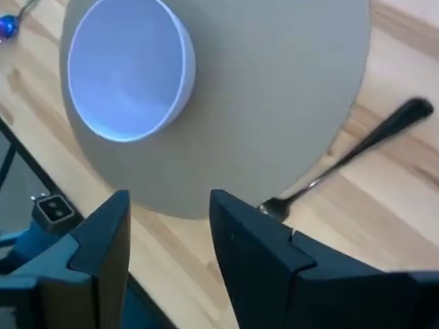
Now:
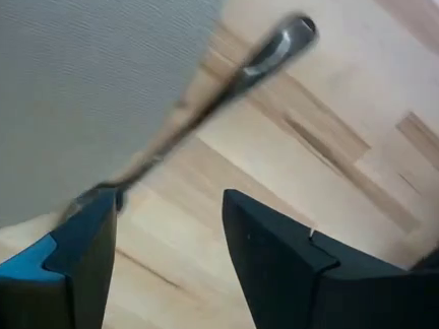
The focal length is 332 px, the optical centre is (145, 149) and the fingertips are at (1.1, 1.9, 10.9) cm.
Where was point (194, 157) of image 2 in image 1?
[337, 187]
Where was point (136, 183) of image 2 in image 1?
[295, 200]
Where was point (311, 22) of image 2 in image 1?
[428, 103]
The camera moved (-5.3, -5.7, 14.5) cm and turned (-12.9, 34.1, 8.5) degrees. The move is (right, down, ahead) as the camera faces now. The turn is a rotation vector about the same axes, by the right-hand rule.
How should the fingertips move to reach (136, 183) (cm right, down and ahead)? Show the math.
Same point in image 1: (295, 200)
Lens distortion: small
With the camera's turn undone = (295, 200) rotated by (12.9, -34.1, -8.5) degrees = (87, 115)
Parallax in y = 115 - 183 = -68 px
Pixels from centre = 115 - 149 = -34 px
Depth = (focal length · move down - pixels from centre · move ahead) / parallax = (332 · (-5.7) - (-34) · 14.5) / (-68) = (-1892.4 - (-493)) / (-68) = -1399.4 / (-68) = 20.6 cm
Right of the camera = (x - centre x) · depth / focal length = (136 - 145) · 20.6 / 332 = -0.6 cm
Down from the camera = (y - centre y) · depth / focal length = (183 - 149) · 20.6 / 332 = 2.1 cm
From the fingertips = (right, down, depth) - fingertips = (-0.6, 2.1, 20.6) - (1.1, 1.9, 10.9) = (-1.7, 0.2, 9.7) cm
Is that point where the fingertips would close? no
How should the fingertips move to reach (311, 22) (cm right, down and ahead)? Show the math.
Same point in image 1: (428, 103)
Lens distortion: small
With the camera's turn undone = (428, 103) rotated by (12.9, -34.1, -8.5) degrees = (177, 21)
Parallax in x = 177 - 311 = -134 px
Pixels from centre = 177 - 145 = 32 px
Depth = (focal length · move right - pixels from centre · move ahead) / parallax = (332 · (-5.3) - 32 · 14.5) / (-134) = (-1759.6 - 464) / (-134) = -2223.6 / (-134) = 16.6 cm
Right of the camera = (x - centre x) · depth / focal length = (311 - 145) · 16.6 / 332 = 8.3 cm
Down from the camera = (y - centre y) · depth / focal length = (22 - 149) · 16.6 / 332 = -6.4 cm
From the fingertips = (right, down, depth) - fingertips = (8.3, -6.4, 16.6) - (1.1, 1.9, 10.9) = (7.2, -8.3, 5.7) cm
Is that point where the fingertips would close? no
